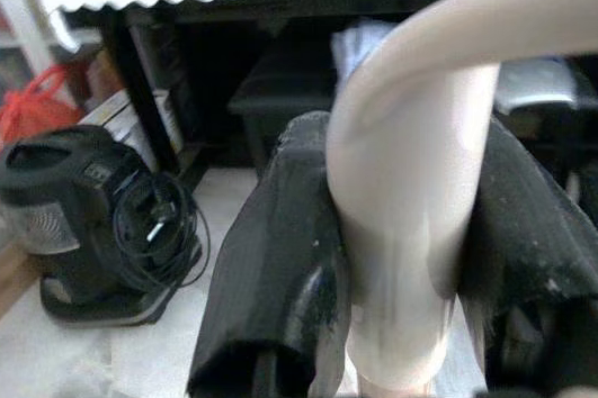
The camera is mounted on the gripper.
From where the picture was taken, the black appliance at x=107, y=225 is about 863 mm away.
